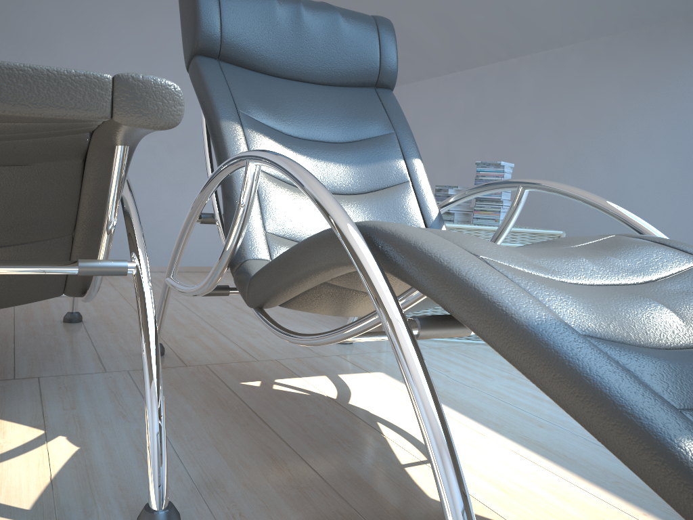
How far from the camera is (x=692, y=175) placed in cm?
267

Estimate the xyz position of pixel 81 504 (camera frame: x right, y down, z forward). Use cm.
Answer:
(-48, 44, 109)

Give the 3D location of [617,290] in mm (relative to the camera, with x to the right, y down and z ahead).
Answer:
(407, 46, 900)

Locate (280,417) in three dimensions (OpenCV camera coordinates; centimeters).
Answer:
(-17, 42, 158)

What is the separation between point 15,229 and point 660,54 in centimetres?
281

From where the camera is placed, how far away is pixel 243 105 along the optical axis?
68.0 inches

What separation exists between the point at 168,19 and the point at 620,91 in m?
2.85

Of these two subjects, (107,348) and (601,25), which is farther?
(601,25)

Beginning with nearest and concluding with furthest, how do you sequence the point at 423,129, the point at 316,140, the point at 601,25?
the point at 316,140 < the point at 601,25 < the point at 423,129

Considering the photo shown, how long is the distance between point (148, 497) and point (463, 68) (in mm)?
3624

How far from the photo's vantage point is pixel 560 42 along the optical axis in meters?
3.29

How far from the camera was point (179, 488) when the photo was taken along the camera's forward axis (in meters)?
1.17

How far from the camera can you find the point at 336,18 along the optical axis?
2.01 m

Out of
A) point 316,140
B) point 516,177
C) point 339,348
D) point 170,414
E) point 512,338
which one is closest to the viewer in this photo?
point 512,338

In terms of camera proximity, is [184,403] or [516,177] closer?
[184,403]

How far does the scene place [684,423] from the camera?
55 centimetres

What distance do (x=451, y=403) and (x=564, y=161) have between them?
2.00 m

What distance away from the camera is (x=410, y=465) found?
4.41 feet

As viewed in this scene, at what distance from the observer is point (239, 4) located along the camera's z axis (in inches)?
72.5

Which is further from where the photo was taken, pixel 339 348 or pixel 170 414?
pixel 339 348

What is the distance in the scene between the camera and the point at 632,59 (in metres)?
2.94

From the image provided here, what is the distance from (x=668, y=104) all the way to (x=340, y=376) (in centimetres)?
203

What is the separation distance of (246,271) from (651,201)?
2236 mm
